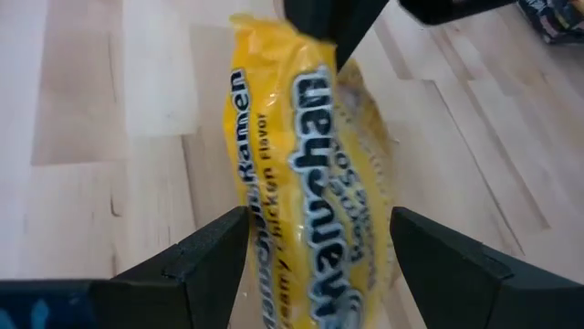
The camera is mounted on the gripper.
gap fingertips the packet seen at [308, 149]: 2.9 cm.
